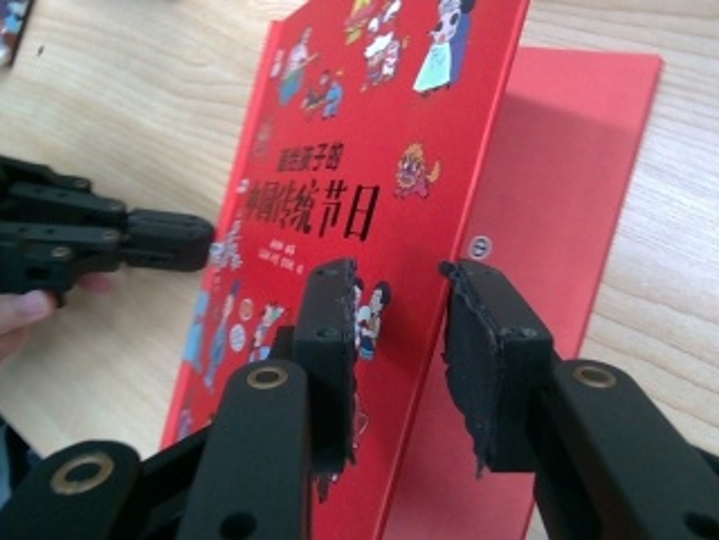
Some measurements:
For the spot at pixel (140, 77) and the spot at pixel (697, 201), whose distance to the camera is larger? The spot at pixel (140, 77) sits farther back.
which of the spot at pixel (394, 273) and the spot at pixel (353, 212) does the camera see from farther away Probably the spot at pixel (353, 212).
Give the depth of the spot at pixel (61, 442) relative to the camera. It's about 295 millimeters away.
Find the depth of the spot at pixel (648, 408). 62 millimeters.
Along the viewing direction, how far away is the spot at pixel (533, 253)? It's roughly 195 millimeters from the lens.
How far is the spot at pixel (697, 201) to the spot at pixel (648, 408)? Around 151 millimeters, point to point.
